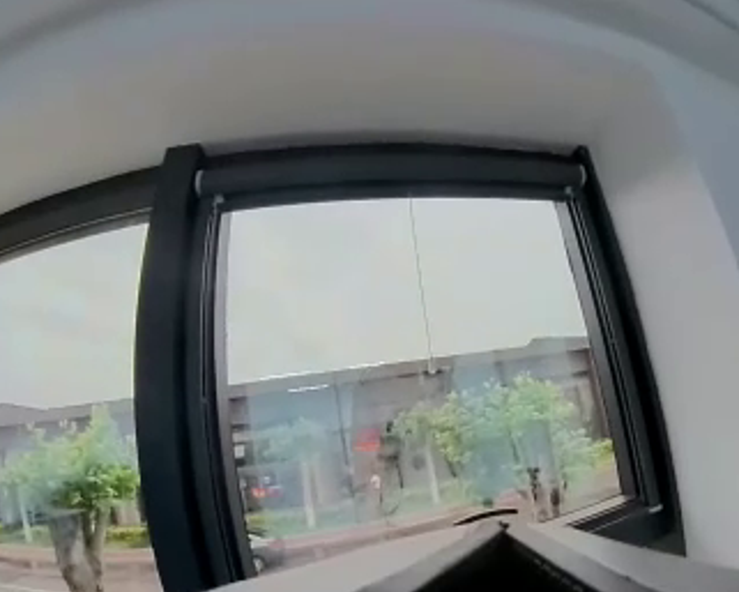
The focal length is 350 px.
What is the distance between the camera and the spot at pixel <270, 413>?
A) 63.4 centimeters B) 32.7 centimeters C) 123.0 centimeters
A)

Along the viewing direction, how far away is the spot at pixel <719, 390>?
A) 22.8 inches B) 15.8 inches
B)

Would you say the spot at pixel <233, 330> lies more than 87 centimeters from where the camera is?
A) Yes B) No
B)

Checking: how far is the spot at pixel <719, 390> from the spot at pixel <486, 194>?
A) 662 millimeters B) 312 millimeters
A)

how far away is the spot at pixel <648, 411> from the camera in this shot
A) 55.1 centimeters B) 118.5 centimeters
A)

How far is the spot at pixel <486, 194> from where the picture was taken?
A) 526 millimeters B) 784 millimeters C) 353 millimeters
B)

